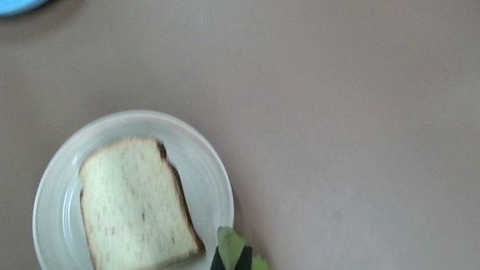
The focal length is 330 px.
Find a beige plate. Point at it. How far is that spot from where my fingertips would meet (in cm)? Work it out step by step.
Where the fingertips would meet: at (235, 267), depth ≈ 16.4 cm
Beige plate: at (213, 189), depth ≈ 32.2 cm
Forward = object depth - fingertip depth = 32.2 - 16.4 = 15.8 cm
Right of the fingertips ≈ -3.2 cm
Down from the fingertips ≈ -1.9 cm
Distance = sqrt(forward^2 + right^2 + down^2) = sqrt(15.8^2 + (-3.2)^2 + (-1.9)^2) = 16.2 cm
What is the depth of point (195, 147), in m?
0.327
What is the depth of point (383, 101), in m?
0.343
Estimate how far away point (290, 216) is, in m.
0.328
